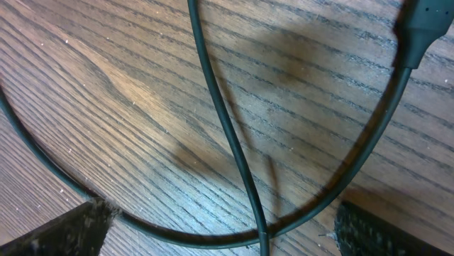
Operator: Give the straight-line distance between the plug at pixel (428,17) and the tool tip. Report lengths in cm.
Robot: The fingertips are 9.8 centimeters from the plug at pixel (428,17).
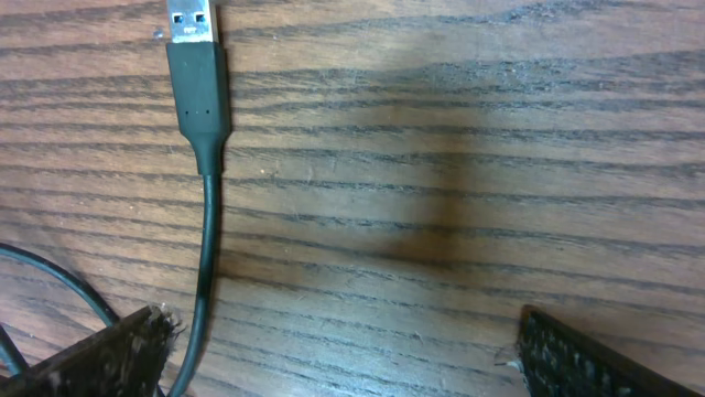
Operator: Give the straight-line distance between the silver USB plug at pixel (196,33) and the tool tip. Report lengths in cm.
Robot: The fingertips are 8.9 centimeters from the silver USB plug at pixel (196,33).
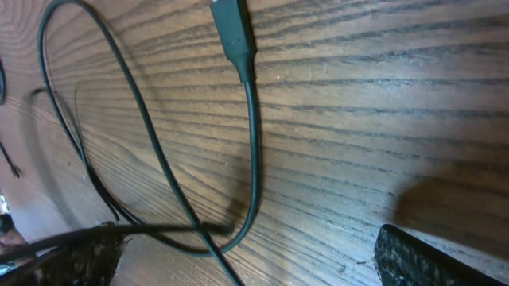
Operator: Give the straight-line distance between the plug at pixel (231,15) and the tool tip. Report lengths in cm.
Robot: The fingertips are 9.0 centimeters from the plug at pixel (231,15).
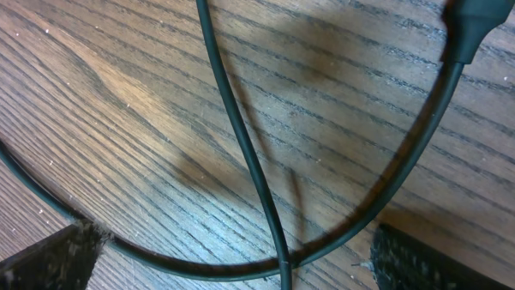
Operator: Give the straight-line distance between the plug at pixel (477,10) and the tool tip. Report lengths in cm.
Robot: The fingertips are 9.6 centimeters from the plug at pixel (477,10).
